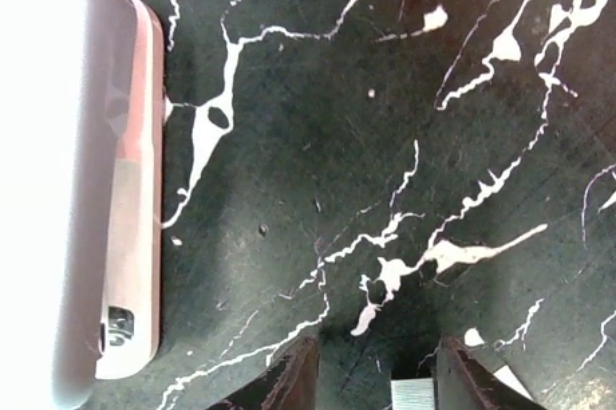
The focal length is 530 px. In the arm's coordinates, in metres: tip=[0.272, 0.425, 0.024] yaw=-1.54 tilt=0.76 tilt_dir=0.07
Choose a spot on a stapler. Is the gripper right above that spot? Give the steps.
Stapler: pixel (56, 51)
Spot straight below the gripper: (380, 346)
Gap right in the picture ≈ -0.064 m
Gap up in the picture ≈ 0.072 m
Picture right, in the arm's axes = (cos(yaw), sin(yaw)) = (cos(-1.54), sin(-1.54)) = (0.031, -1.000)
Picture up, in the arm's axes = (-sin(yaw), cos(yaw)) = (1.000, 0.031)
Move = gap right × picture right + gap up × picture up = -0.064 × (0.031, -1.000) + 0.072 × (1.000, 0.031) = (0.070, 0.066) m
Goal = tip + move = (0.272, 0.425) + (0.070, 0.066) = (0.342, 0.491) m
Length of the move = √(0.070² + 0.066²) = 0.096 m
Lined up (within 0.02 m)? 0.096 ≥ 0.02, so no
